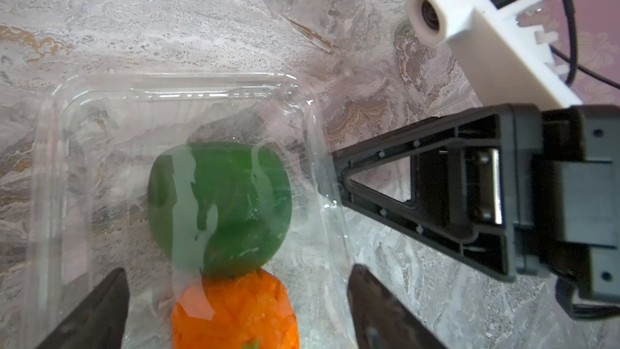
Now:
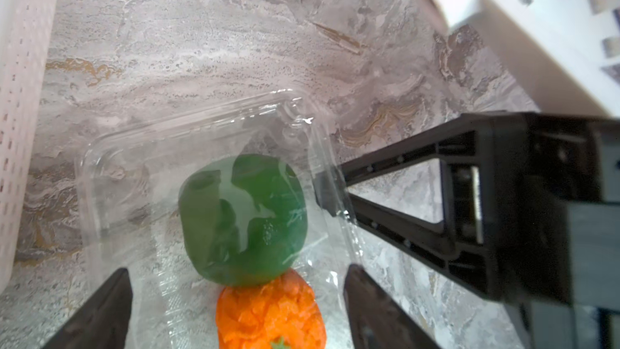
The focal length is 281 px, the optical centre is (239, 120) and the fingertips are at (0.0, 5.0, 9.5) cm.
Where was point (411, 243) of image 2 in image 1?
[423, 228]
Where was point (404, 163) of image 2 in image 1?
[419, 148]
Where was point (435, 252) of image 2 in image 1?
[451, 236]
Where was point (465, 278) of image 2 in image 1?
[480, 261]
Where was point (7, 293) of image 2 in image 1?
out of view
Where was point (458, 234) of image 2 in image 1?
[471, 217]
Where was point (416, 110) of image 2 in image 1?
[383, 110]
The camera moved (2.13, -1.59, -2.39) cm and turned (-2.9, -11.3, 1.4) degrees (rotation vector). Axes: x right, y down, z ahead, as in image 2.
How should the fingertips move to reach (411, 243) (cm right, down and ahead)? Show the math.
Match in image 1: (423, 228)
Lens distortion: small
Without the rotation = (423, 228) rotated by (2.9, 11.3, -1.4) degrees = (513, 223)
Parallax in x = 513 - 411 = 102 px
Pixels from centre = 513 - 239 = 274 px
Depth = (focal length * move right - pixels from centre * move ahead) / parallax = (281 * 2.13 - 274 * (-2.39)) / 102 = (598.53 - (-654.86)) / 102 = 1253.39 / 102 = 12.3 cm
Right of the camera ≈ 7.5 cm
Down from the camera ≈ 5.0 cm
From the fingertips = (right, down, depth) - fingertips = (7.5, 5.0, 12.3) - (0.0, 5.0, 9.5) = (7.5, 0.0, 2.8) cm
If I closed now, would that point be between the fingertips? no
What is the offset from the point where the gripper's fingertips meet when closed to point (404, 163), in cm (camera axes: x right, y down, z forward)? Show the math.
Match in image 1: (419, 148)
Lens distortion: small
Without the rotation = (419, 148) rotated by (2.9, 11.3, -1.4) degrees = (509, 131)
Parallax in x = 509 - 404 = 105 px
Pixels from centre = 509 - 239 = 270 px
Depth = (focal length * move right - pixels from centre * move ahead) / parallax = (281 * 2.13 - 270 * (-2.39)) / 105 = (598.53 - (-645.3)) / 105 = 1243.83 / 105 = 11.8 cm
Right of the camera = (x - centre x) * depth / focal length = (404 - 239) * 11.8 / 281 = 6.9 cm
Down from the camera = (y - centre y) * depth / focal length = (163 - 120) * 11.8 / 281 = 1.8 cm
From the fingertips = (right, down, depth) - fingertips = (6.9, 1.8, 11.8) - (0.0, 5.0, 9.5) = (6.9, -3.2, 2.3) cm
If I closed now, would that point be between the fingertips? no
